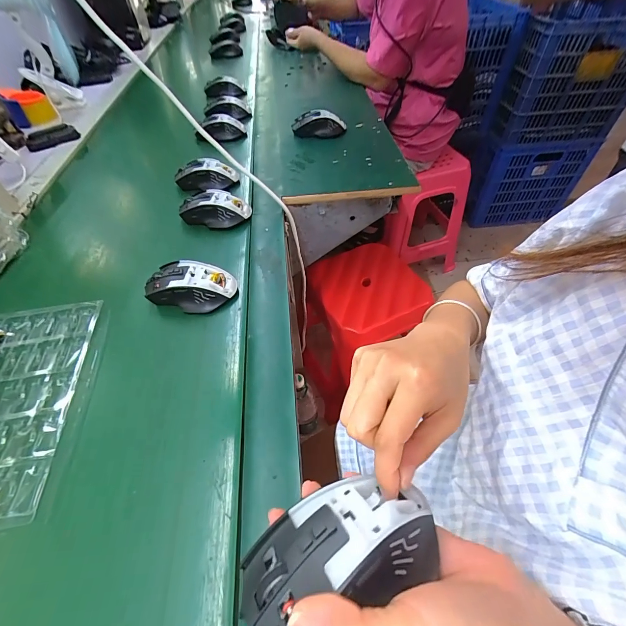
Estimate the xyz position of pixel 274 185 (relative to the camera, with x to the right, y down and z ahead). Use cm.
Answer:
(-7.0, -23.1, 59.6)

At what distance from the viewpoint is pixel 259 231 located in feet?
1.710

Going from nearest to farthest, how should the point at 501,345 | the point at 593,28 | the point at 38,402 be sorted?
the point at 501,345 → the point at 38,402 → the point at 593,28

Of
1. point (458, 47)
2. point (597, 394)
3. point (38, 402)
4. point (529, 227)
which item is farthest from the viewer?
point (529, 227)

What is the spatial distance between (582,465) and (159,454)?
35.3 cm

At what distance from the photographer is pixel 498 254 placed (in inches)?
65.42

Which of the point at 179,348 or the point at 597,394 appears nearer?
the point at 597,394

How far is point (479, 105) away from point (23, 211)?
1.542 m

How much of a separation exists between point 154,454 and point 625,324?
1.285 ft

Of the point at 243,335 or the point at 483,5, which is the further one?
the point at 483,5

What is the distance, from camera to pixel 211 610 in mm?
240

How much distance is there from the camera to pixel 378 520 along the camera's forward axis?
0.573 ft

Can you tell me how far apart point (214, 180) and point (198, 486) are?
1.656 ft

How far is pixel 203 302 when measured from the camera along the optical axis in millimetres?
417

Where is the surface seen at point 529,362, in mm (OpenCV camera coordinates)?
(170, 39, 259)

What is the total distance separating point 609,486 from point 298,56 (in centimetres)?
124.6

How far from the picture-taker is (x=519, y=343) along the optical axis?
10.51 inches

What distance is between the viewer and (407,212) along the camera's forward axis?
1227 millimetres

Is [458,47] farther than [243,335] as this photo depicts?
Yes

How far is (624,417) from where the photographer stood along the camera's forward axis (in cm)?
20.7

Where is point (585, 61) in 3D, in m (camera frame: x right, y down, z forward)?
(0.972, -0.900, 1.175)

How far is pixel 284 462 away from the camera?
0.297m

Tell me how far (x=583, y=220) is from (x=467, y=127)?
146.5 cm
